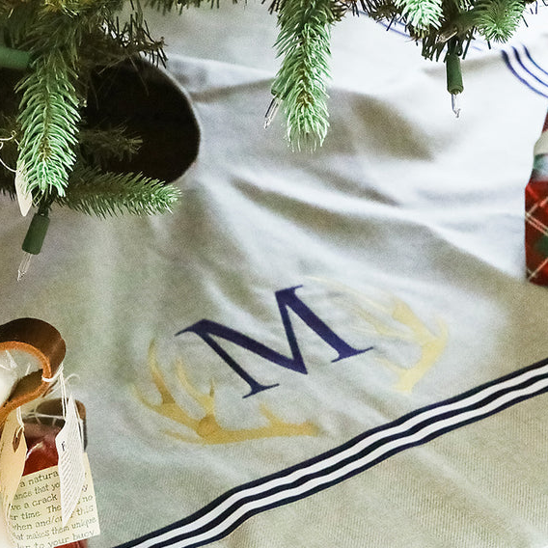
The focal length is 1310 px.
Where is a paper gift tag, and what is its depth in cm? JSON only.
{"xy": [11, 458], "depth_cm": 67.2}
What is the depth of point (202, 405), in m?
0.882
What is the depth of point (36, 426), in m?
0.706
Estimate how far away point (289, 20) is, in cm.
60.3
